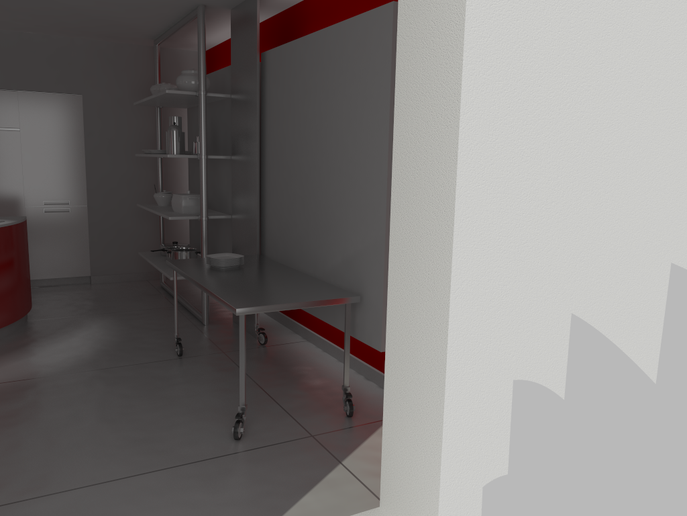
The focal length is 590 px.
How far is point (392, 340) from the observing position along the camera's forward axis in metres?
1.83

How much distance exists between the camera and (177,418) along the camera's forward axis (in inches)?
129

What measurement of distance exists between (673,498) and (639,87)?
154cm

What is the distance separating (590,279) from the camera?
1.84 m

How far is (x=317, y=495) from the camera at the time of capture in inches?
101

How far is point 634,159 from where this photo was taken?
6.07ft

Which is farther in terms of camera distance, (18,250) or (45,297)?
(45,297)

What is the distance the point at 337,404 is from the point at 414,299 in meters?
1.95

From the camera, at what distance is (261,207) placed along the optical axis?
4655 millimetres

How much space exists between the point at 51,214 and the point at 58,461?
418 cm

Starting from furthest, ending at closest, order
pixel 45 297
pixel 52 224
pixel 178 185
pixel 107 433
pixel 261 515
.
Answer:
pixel 178 185 → pixel 52 224 → pixel 45 297 → pixel 107 433 → pixel 261 515

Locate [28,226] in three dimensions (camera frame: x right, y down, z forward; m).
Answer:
(-3.29, -0.33, 6.21)

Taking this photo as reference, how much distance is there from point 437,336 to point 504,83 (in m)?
0.69

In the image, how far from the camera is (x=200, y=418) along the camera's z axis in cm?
327

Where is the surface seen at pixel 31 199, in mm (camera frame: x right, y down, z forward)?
(-3249, -604, 6189)

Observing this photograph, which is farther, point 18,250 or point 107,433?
point 18,250

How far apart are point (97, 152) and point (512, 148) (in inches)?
228

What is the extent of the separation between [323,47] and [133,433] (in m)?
2.44

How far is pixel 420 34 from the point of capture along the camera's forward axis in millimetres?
1619

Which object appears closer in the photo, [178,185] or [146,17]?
[146,17]

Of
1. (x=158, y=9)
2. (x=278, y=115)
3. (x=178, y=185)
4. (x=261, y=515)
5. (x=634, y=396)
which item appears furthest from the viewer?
(x=178, y=185)

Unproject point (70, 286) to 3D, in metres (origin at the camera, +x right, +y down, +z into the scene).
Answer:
(-2.96, 0.31, 6.45)

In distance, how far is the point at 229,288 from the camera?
340 centimetres
